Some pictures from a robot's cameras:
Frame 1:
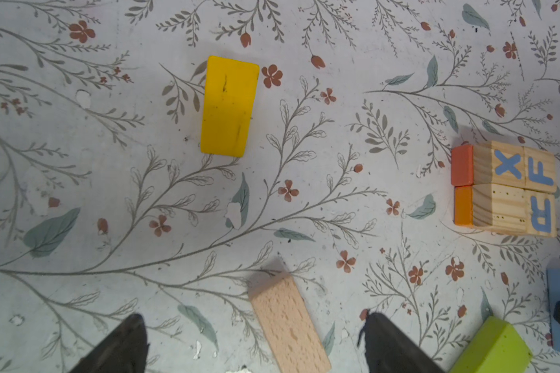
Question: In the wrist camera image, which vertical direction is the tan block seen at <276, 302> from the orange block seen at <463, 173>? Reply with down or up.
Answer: down

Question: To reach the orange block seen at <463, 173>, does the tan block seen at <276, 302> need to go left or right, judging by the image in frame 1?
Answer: right

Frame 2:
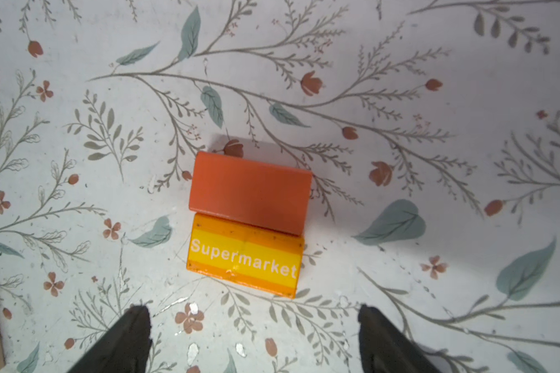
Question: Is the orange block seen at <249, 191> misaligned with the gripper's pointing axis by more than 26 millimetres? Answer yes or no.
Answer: no

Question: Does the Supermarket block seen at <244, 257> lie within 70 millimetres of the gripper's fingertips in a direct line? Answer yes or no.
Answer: yes

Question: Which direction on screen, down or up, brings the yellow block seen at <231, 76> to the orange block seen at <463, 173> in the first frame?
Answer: down

